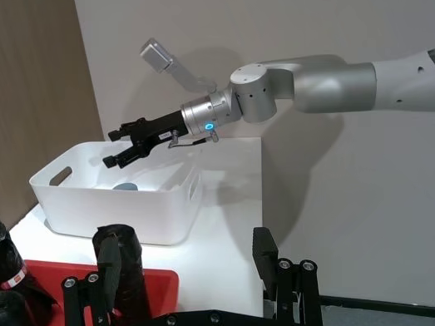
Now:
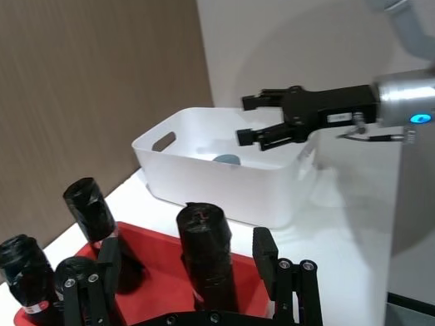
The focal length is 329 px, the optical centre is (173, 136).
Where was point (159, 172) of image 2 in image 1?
[58, 206]
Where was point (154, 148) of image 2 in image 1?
[51, 183]
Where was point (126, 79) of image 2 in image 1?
[16, 116]
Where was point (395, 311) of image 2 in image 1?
[271, 304]
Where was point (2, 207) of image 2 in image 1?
out of view
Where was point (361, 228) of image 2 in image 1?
[240, 231]
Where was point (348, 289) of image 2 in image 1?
[236, 282]
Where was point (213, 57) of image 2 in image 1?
[101, 93]
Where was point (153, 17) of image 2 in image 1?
[42, 55]
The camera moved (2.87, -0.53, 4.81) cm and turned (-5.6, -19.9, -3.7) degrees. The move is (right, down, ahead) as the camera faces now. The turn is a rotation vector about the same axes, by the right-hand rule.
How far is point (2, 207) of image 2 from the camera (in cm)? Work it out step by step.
Match in image 1: out of view, so can't triangulate
Estimated depth ≈ 49.9 cm
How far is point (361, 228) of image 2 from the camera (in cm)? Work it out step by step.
Match in image 1: (240, 231)
Lens distortion: small
Without the rotation = (240, 231) rotated by (5.6, 19.9, 3.7) degrees = (364, 216)
Shift in y = 216 − 228 = -12 px
Pixels from centre = 216 − 136 = 80 px
Depth = (focal length × move down − pixels from centre × move ahead) / shift = (329 × (-0.53) − 80 × 4.81) / (-12) = (-174.37 − 384.8) / (-12) = -559.17 / (-12) = 46.6 cm
